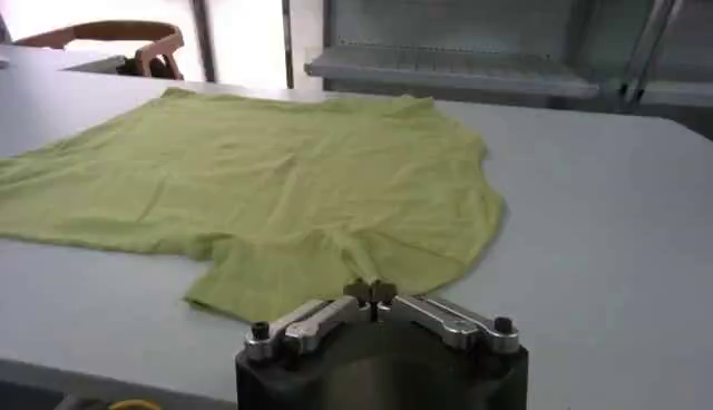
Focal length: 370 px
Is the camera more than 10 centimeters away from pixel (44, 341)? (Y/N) Y
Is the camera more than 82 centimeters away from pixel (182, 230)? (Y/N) N
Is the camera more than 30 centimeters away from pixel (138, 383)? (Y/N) N
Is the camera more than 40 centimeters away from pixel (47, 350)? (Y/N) N
